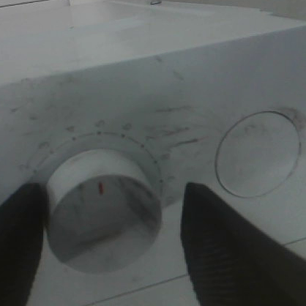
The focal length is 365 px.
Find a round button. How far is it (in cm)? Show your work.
Location: (257, 152)
Edges: (224, 188), (290, 121)
Size in pixels = sqrt((290 - 224)^2 + (188 - 121)^2) = 94 px
Actual size: about 3.5 cm
Depth = focal length * actual size / size in pixels = 365 * 3.5 / 94 = 13.6 cm
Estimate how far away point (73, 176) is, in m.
0.113
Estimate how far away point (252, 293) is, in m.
0.071
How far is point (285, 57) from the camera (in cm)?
12.9
